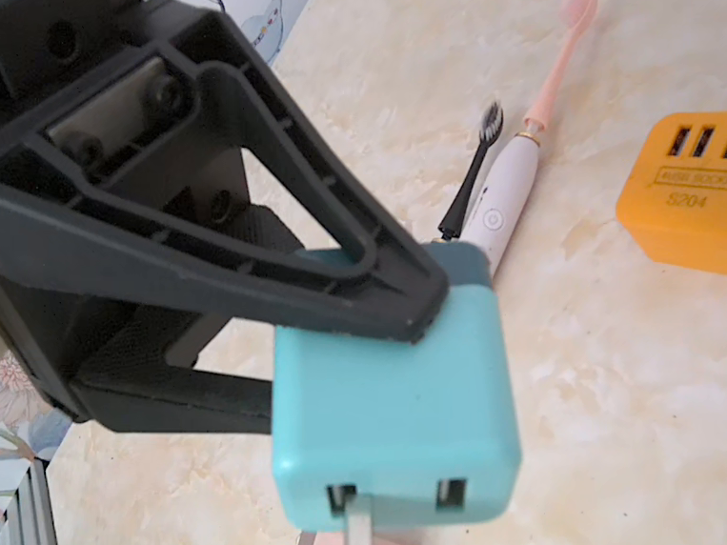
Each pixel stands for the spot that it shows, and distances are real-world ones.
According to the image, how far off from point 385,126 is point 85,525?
0.431m

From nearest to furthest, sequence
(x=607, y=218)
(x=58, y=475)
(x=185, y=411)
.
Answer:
(x=185, y=411) < (x=607, y=218) < (x=58, y=475)

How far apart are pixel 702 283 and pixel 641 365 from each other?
0.038m

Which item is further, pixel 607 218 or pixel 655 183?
pixel 607 218

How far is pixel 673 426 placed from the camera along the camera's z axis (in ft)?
0.789

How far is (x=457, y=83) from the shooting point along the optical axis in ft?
1.427

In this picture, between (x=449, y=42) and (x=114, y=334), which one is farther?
(x=449, y=42)

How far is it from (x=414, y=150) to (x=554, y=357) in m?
0.192

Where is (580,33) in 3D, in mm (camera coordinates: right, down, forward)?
(118, -118, 366)

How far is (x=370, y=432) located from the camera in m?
0.095

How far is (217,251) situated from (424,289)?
0.113 ft

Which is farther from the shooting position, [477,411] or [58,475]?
[58,475]

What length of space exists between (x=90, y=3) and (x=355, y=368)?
8.2 cm

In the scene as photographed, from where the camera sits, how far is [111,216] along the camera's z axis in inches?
4.25

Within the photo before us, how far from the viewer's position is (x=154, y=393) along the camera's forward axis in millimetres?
137

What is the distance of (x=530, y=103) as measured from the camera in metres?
0.376

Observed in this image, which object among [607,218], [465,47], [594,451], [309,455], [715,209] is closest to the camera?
[309,455]

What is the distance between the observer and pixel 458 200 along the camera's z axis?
1.209 ft

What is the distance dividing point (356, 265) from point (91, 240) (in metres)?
0.043

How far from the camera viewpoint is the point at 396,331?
10.1 centimetres

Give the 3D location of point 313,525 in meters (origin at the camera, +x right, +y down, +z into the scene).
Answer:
(-0.008, 0.040, 0.103)

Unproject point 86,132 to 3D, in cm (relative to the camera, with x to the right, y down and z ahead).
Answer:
(-4.8, -2.2, 11.5)

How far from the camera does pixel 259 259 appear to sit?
0.343 ft
